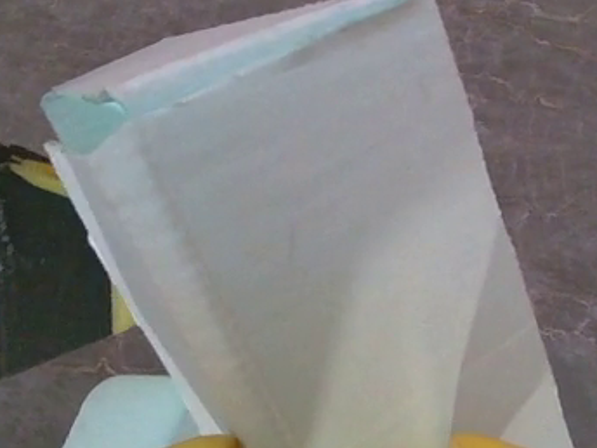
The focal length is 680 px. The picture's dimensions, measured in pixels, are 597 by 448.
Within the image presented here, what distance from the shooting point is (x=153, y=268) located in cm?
7.9

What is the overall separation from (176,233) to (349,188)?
2.3 cm

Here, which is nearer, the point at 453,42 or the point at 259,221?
the point at 259,221

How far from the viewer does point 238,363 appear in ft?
0.272

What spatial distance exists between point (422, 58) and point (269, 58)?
0.022 m

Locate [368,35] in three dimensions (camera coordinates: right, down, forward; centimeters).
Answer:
(0.9, -2.4, 8.5)

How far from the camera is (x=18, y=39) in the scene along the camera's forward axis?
18.53 inches

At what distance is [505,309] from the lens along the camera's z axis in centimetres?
10.4

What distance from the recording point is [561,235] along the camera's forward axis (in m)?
0.339

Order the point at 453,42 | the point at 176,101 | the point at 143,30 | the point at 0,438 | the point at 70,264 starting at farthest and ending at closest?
the point at 143,30
the point at 453,42
the point at 0,438
the point at 70,264
the point at 176,101

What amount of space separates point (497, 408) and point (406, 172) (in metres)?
0.043

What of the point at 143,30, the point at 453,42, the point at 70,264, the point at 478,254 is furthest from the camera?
the point at 143,30

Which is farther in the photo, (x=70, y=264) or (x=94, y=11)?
(x=94, y=11)

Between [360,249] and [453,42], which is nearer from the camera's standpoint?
[360,249]

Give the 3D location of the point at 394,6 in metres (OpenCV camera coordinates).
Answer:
(0.013, -0.028, 0.087)

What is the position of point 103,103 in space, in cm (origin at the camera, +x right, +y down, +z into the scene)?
(-2.1, -1.3, 7.4)

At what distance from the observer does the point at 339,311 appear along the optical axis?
0.088 m

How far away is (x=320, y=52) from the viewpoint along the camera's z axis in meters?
0.083

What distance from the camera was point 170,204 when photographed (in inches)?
3.01

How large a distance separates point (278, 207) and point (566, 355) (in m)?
0.274

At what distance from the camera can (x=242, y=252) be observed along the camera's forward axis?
3.20 inches

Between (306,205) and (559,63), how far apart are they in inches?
13.57

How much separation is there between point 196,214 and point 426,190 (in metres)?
0.033
